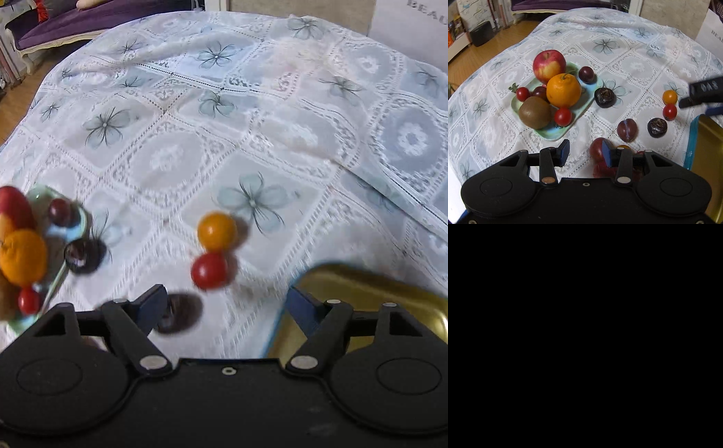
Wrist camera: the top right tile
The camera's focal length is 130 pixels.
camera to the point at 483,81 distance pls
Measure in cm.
31.8 cm

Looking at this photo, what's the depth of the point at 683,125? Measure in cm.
23.7 cm

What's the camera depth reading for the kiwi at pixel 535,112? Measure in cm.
21.0 cm

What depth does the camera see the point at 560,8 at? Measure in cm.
101.5 cm

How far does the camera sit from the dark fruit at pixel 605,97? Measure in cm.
25.5 cm

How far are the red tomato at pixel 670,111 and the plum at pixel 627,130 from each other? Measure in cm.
11.3 cm

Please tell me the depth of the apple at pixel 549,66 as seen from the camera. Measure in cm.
23.8 cm

